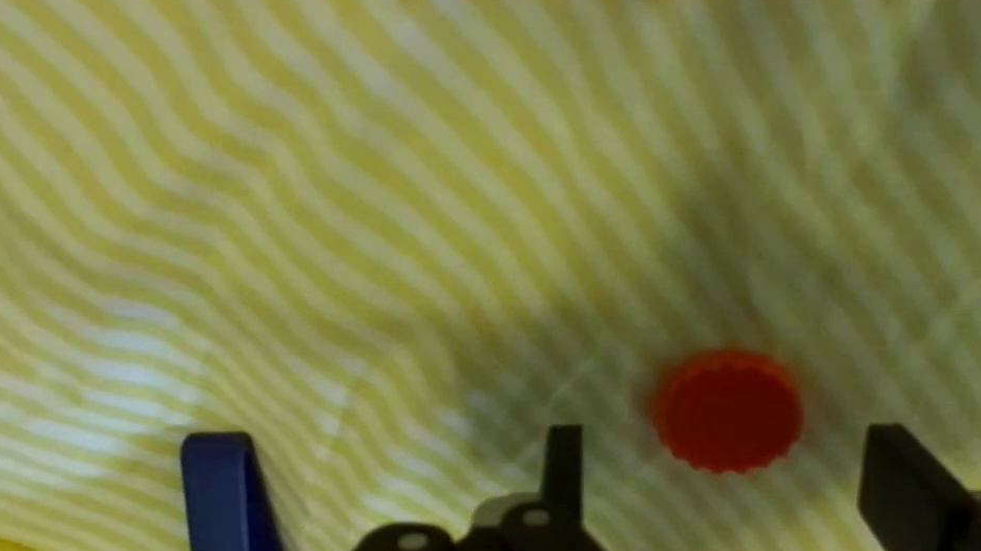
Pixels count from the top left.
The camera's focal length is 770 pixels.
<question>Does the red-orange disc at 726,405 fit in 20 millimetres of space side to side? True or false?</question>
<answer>False</answer>
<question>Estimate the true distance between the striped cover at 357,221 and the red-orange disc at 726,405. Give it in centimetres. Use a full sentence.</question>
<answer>The distance of the striped cover at 357,221 from the red-orange disc at 726,405 is about 8.0 centimetres.</answer>
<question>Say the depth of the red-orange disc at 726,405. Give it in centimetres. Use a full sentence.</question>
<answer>The camera is separated from the red-orange disc at 726,405 by 15.8 centimetres.</answer>
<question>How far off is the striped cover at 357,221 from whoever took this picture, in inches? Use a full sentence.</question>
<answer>The camera is separated from the striped cover at 357,221 by 5.6 inches.</answer>
